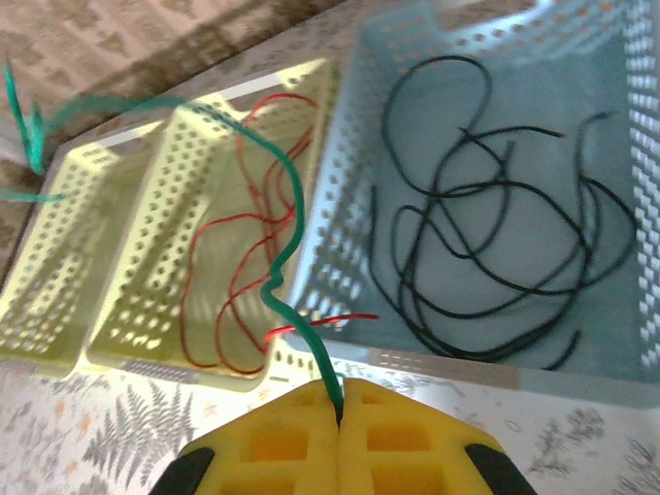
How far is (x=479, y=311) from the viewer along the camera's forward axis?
28.7cm

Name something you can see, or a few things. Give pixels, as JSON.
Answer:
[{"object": "green cable", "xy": [297, 201]}]

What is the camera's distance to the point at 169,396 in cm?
39.9

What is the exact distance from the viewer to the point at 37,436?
0.473 m

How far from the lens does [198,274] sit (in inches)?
17.39

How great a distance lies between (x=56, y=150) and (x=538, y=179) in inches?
36.29

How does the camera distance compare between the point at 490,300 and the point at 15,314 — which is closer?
the point at 490,300

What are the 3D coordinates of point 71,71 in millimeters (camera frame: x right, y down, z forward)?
(-430, -289, 655)

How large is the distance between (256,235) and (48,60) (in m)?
0.517

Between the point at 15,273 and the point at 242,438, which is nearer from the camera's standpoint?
the point at 242,438

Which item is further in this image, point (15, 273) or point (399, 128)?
point (15, 273)

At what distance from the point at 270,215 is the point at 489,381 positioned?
0.287 meters

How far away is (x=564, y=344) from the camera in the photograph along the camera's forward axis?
0.833 ft

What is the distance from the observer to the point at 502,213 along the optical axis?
0.998 ft

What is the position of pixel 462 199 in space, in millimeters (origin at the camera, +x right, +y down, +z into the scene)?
(105, -39, 326)

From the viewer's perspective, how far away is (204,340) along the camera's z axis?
0.399 m

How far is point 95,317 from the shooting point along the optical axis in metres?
0.366

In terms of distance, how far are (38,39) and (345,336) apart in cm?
66.1
